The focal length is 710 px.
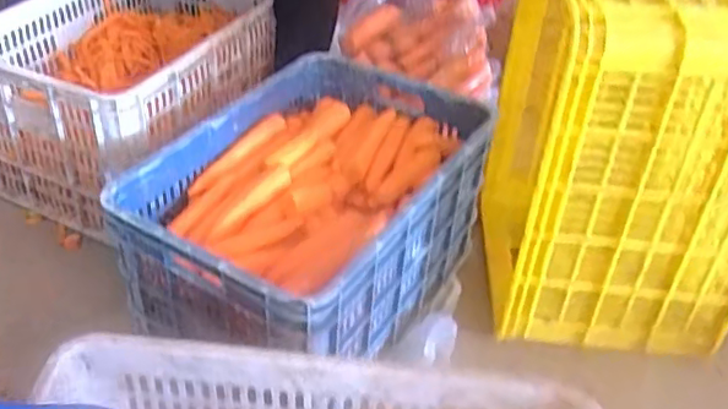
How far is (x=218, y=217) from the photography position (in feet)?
3.332

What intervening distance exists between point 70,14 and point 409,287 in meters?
0.920

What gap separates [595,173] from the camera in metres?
0.932

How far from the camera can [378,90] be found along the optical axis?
125.0cm

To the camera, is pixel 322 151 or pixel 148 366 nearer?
pixel 148 366

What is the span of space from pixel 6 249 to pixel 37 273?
3.28 inches

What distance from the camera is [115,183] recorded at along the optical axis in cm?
92.9

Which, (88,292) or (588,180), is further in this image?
(88,292)

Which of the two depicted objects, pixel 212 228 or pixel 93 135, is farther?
pixel 93 135

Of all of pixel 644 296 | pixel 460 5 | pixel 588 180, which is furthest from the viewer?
pixel 460 5

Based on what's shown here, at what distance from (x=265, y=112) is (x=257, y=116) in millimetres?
25

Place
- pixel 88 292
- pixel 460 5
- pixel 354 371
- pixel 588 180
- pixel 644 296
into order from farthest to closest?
pixel 460 5
pixel 88 292
pixel 644 296
pixel 588 180
pixel 354 371

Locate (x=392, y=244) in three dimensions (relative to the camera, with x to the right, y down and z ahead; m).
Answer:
(0.034, 0.049, 0.918)

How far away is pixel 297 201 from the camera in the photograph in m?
1.038

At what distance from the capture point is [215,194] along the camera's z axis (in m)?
1.043

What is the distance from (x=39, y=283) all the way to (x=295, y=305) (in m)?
0.669

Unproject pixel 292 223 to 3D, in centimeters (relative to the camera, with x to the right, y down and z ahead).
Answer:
(-10.4, 2.7, 101.8)

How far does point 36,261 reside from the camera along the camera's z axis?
1.240 meters

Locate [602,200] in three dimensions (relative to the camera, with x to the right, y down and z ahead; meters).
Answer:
(0.301, -0.008, 0.958)

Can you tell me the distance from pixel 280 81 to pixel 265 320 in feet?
1.654

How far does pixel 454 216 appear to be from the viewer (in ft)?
3.720

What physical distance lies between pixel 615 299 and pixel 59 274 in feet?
2.993

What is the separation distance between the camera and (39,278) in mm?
1236
